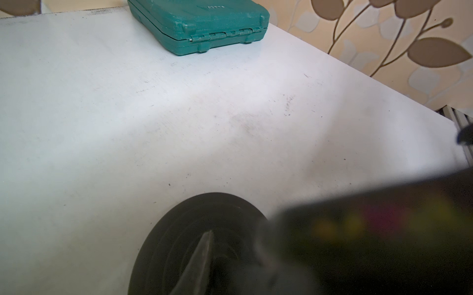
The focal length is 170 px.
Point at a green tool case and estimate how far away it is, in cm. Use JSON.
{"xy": [193, 26], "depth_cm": 26.2}
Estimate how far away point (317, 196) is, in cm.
18.7
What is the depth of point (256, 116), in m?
0.242
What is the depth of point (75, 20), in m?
0.285
